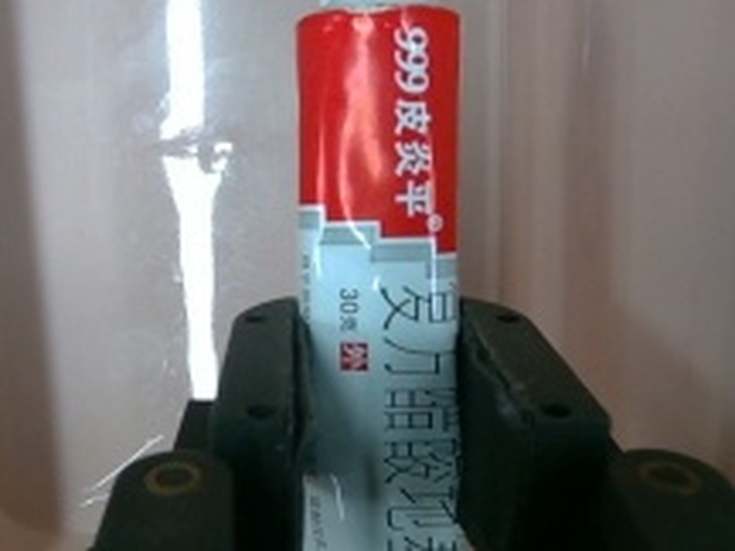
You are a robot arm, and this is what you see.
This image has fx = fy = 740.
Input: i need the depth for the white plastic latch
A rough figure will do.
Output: There isn't a white plastic latch in this view.
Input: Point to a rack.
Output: I can't find the rack in this picture.
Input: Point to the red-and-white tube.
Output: (x=379, y=222)
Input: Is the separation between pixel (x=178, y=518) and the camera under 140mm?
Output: yes
